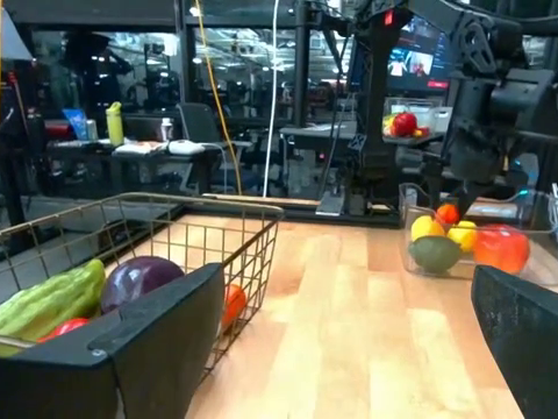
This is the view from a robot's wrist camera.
The fingertips would draw even with the green cucumber at pixel <31, 305> after a forward move of 15.1 cm.
The off-center distance of the green cucumber at pixel <31, 305> from the gripper centerline is 23.4 cm to the left.
Aiming the end effector at the green cucumber at pixel <31, 305> requires, in the camera image, a move down.
